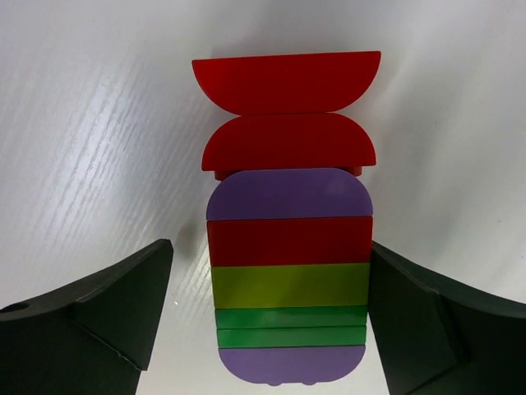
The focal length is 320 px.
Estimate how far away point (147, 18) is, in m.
0.130
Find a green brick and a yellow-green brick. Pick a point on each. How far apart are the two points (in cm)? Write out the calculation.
Green brick: at (346, 316), depth: about 13.2 cm
Yellow-green brick: at (334, 284), depth: about 12.8 cm
Gap in the image plane: about 1.5 cm
Depth gap = 13.2 - 12.8 = 0.4 cm
Distance = sqrt(gap in the image plane^2 + depth gap^2) = sqrt(1.5^2 + 0.4^2) = 1.6 cm
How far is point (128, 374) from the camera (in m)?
0.102
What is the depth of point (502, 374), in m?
0.061
